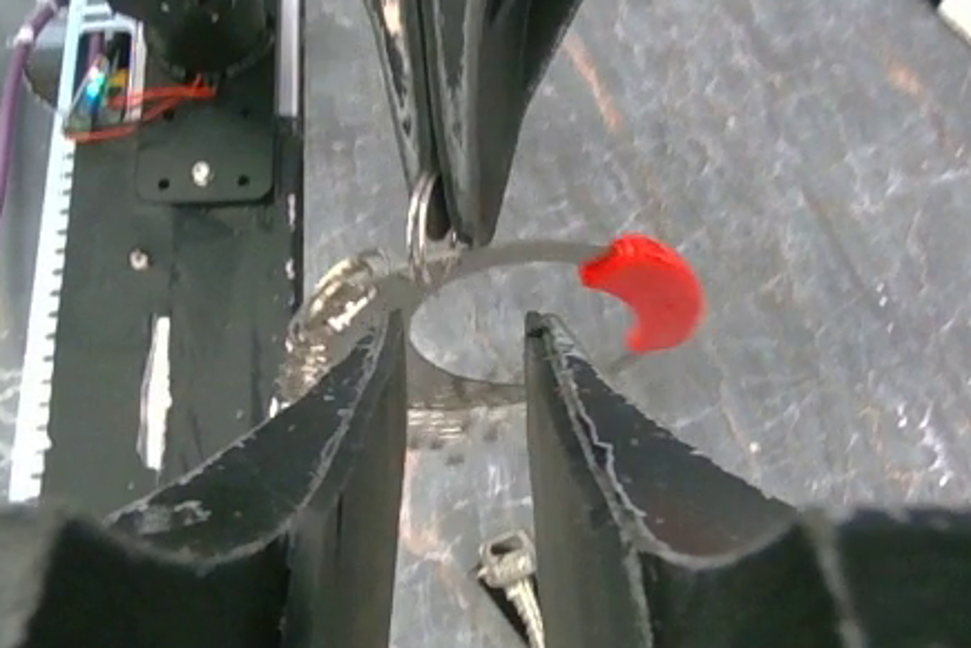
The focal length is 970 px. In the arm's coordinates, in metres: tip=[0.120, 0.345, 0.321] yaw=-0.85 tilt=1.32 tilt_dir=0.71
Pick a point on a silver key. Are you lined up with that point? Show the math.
Silver key: pixel (503, 568)
Spot straight below the gripper: (443, 553)
Offset right in the picture ~ 0.026 m
Offset up in the picture ~ -0.007 m
Picture right, in the arm's axes = (cos(yaw), sin(yaw)) = (cos(-0.85), sin(-0.85)) = (0.660, -0.751)
Picture up, in the arm's axes = (-sin(yaw), cos(yaw)) = (0.751, 0.660)
Move = offset right * picture right + offset up * picture up = 0.026 * (0.660, -0.751) + (-0.007) * (0.751, 0.660) = (0.012, -0.024) m
New position = tip + move = (0.120, 0.345) + (0.012, -0.024) = (0.132, 0.321) m
Distance to move = sqrt(0.012**2 + (-0.024)**2) = 0.027 m
Lined up (within 0.02 m)? 0.027 >= 0.02, so no
